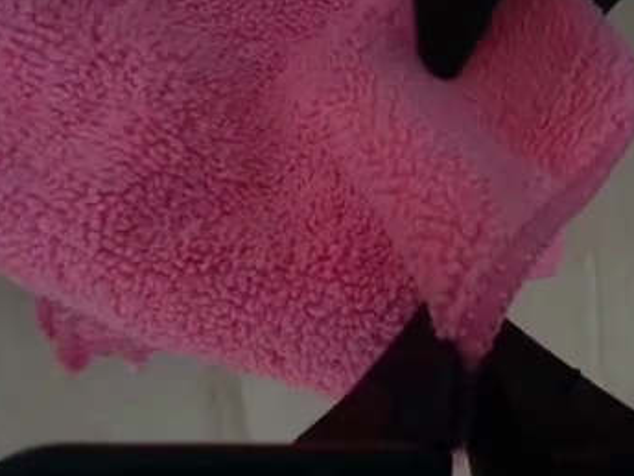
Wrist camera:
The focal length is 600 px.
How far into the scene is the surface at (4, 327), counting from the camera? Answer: About 14.9 cm from the camera.
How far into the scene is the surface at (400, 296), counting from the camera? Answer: About 10.1 cm from the camera.
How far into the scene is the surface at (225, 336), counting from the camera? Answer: About 11.0 cm from the camera.
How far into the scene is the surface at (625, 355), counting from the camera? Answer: About 22.6 cm from the camera.
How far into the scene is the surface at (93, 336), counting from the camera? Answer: About 15.4 cm from the camera.
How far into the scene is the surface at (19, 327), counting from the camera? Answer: About 15.0 cm from the camera.
